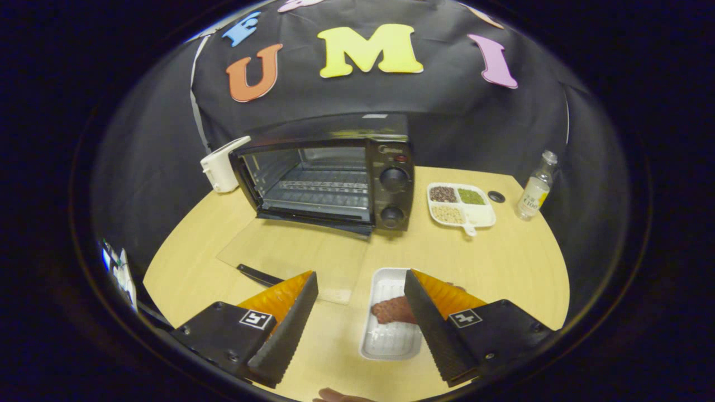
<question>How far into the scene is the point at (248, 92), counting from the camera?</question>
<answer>488 millimetres</answer>
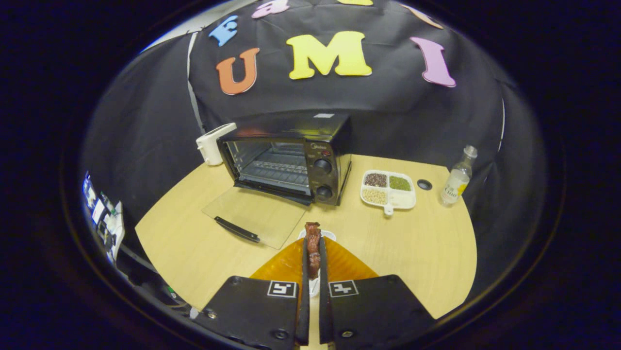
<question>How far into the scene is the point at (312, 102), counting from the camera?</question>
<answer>601 millimetres</answer>
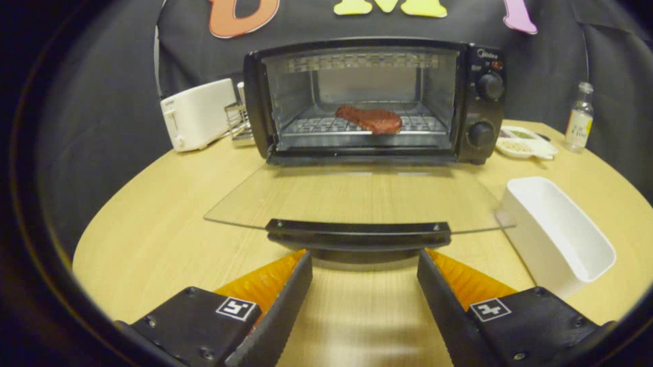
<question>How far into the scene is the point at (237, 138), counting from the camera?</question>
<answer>446 millimetres</answer>
